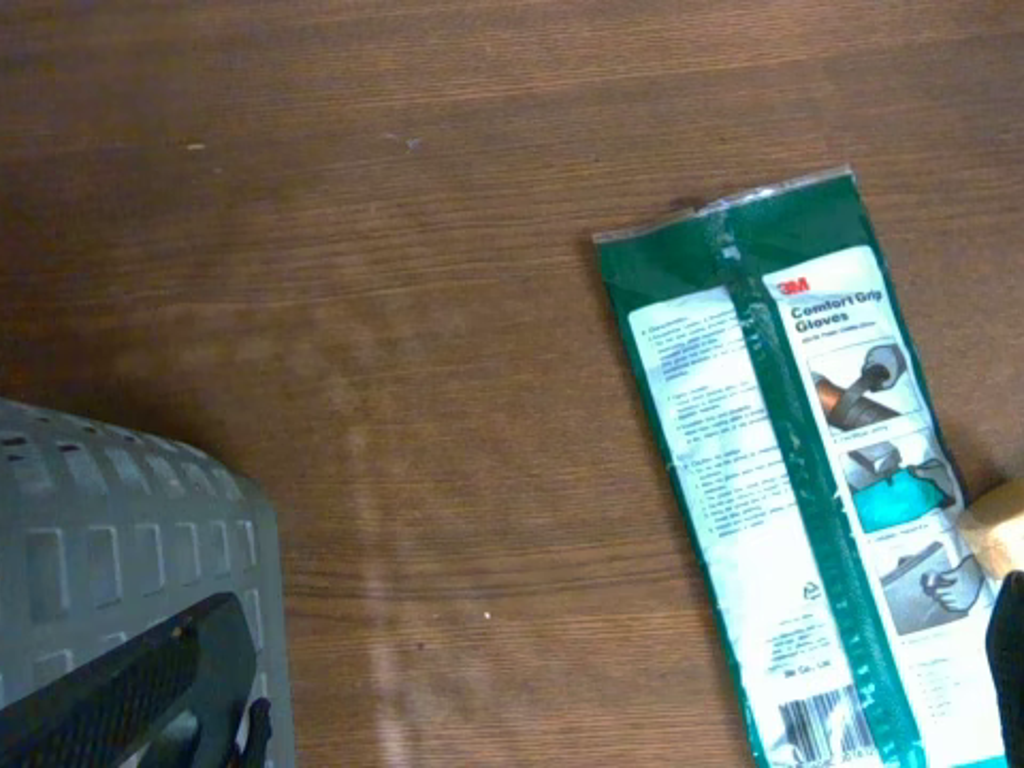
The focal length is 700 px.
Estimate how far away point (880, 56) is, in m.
0.373
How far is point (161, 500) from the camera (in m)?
0.255
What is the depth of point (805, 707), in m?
0.316
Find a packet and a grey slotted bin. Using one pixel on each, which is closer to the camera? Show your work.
Packet: at (775, 363), depth ~ 33.9 cm
Grey slotted bin: at (92, 523), depth ~ 21.6 cm
Comparison: 21.6 < 33.9
Answer: grey slotted bin
